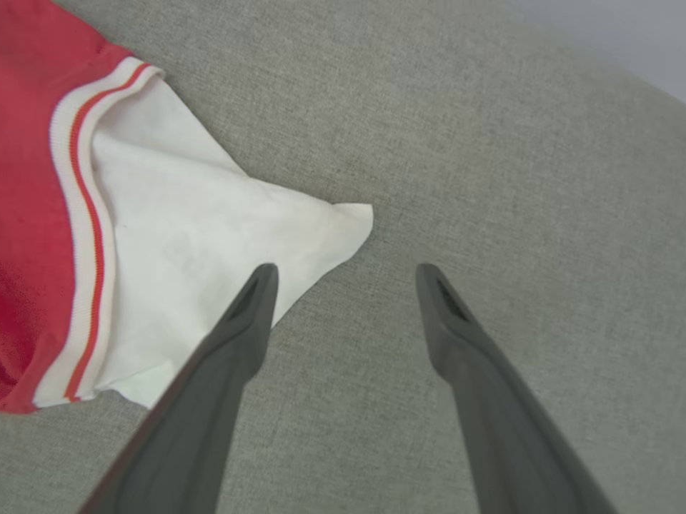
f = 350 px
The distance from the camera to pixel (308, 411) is 165 mm.
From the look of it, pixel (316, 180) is 166 mm from the camera.
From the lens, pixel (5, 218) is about 140 mm away.
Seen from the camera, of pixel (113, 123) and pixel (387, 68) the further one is pixel (387, 68).
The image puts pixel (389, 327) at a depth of 171 mm.
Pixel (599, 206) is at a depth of 195 mm.
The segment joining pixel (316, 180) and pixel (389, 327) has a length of 80 mm.
